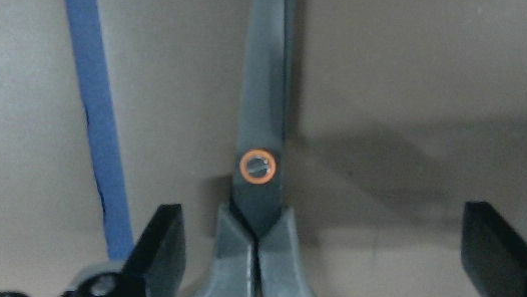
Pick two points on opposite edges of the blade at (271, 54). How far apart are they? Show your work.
Actual size ≈ 1.3 cm
Endpoints: (246, 53), (290, 56)
Size in the image = √((290 - 246)² + (56 - 53)²) = 44 px
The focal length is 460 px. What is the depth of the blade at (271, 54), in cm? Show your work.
Distance = focal length · actual size / size in the image = 460 · 1.3 / 44 = 13.6 cm
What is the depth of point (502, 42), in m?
0.132
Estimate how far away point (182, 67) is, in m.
0.142
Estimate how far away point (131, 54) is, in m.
0.143
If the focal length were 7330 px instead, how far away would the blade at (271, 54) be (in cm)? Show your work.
Distance = focal length · actual size / size in the image = 7330 · 1.3 / 44 = 216.6 cm
